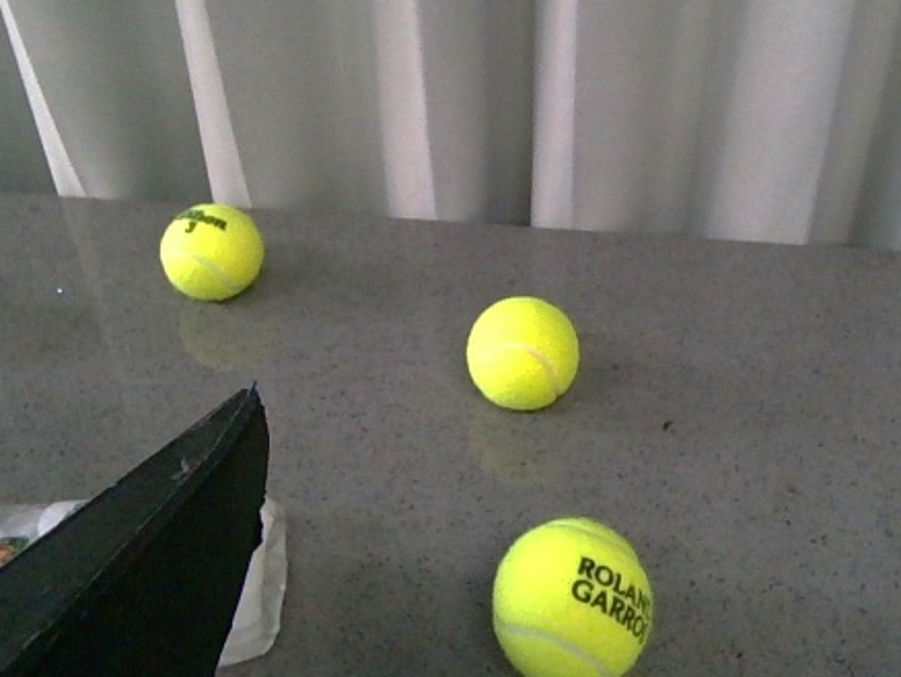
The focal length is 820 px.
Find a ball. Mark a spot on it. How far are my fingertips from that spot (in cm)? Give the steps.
Where the fingertips would meet: at (594, 418), depth ~ 10.0 cm
Ball: at (572, 593), depth ~ 32.1 cm
Forward = object depth - fingertip depth = 32.1 - 10.0 = 22.1 cm
Right of the fingertips ~ 0.9 cm
Down from the fingertips ~ 11.9 cm
Distance = sqrt(forward**2 + right**2 + down**2) = sqrt(22.1**2 + 0.9**2 + 11.9**2) = 25.1 cm
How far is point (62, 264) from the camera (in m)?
0.627
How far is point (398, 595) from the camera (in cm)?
38.8
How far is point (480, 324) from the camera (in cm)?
48.9
